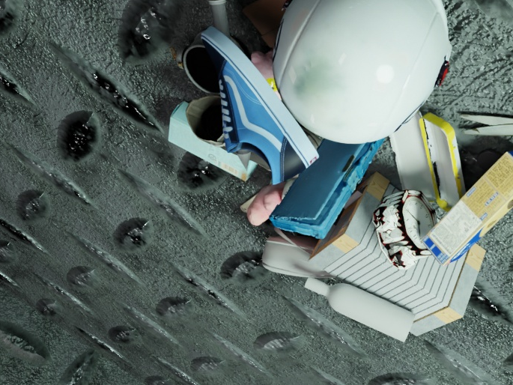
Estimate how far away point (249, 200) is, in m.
1.369
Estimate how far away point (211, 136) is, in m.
1.094
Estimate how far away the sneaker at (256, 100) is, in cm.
94.3
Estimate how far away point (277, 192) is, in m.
1.190
